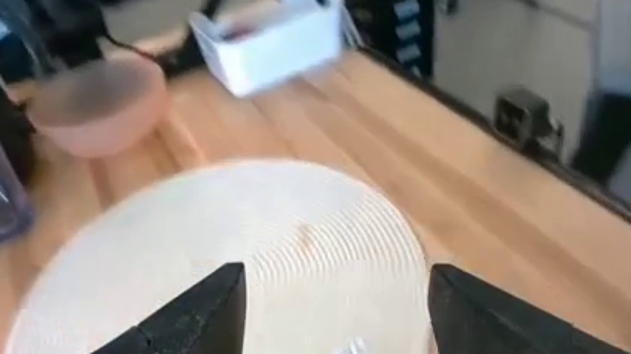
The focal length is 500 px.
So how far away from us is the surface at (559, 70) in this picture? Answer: 235.9 centimeters
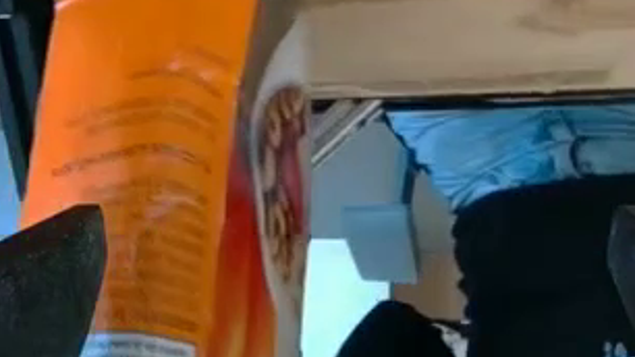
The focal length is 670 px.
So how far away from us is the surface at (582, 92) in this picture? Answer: 39.8 centimeters
